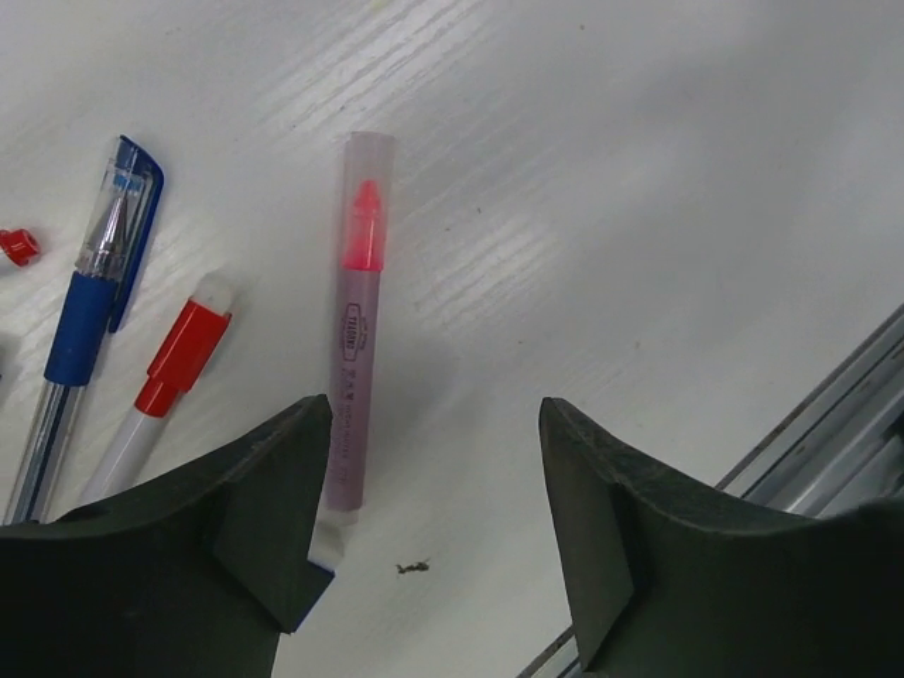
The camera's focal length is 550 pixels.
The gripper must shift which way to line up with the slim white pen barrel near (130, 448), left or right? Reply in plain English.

Relative to the gripper, the slim white pen barrel near (130, 448) is on the left.

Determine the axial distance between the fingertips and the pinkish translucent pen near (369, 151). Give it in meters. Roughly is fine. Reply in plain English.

Ignoring sideways offset, the pinkish translucent pen near (369, 151) is ahead of the fingertips along the gripper's pointing direction by 0.07 meters.

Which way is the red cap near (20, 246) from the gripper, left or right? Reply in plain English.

The side of the gripper that the red cap near (20, 246) is on is the left.

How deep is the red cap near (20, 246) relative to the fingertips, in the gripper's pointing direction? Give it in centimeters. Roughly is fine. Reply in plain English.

Counting only the direction the gripper points, the red cap near (20, 246) is ahead of the jaw tips by 2 centimeters.

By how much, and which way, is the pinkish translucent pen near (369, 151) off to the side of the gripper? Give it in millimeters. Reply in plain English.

The left-right offset of the pinkish translucent pen near (369, 151) with respect to the end effector is 19 millimeters left.

